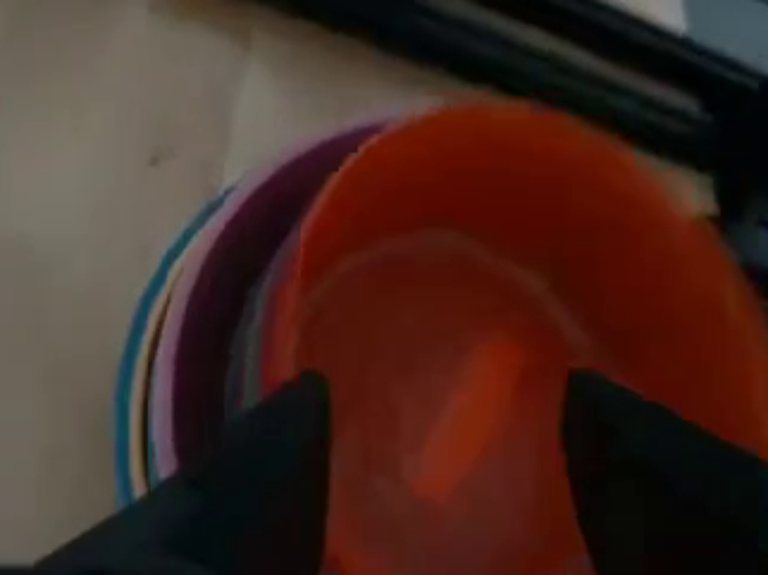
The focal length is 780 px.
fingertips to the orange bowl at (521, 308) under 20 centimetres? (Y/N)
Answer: Y
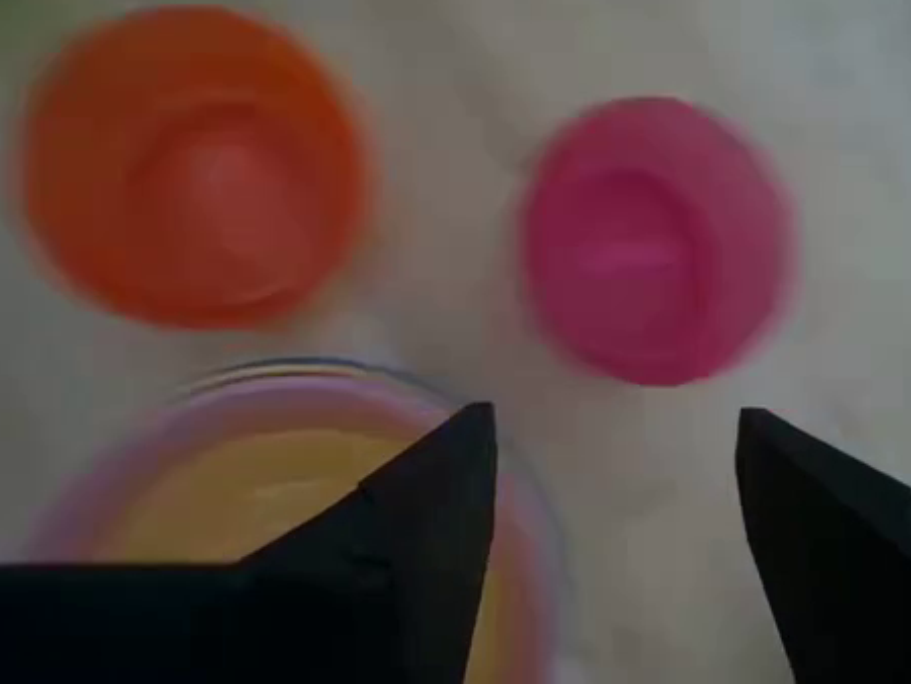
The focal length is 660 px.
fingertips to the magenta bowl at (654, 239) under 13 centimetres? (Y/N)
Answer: N
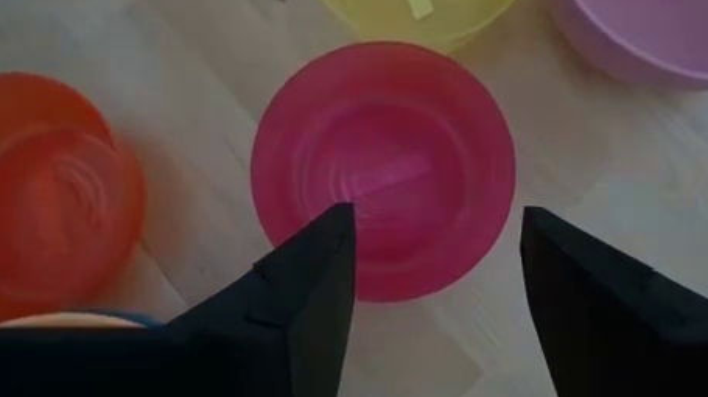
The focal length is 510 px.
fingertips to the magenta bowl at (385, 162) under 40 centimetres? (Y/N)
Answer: Y
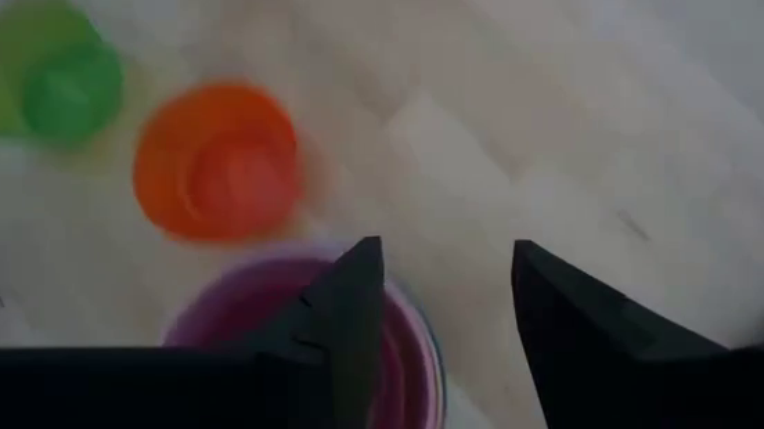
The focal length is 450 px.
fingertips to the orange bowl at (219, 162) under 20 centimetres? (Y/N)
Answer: N
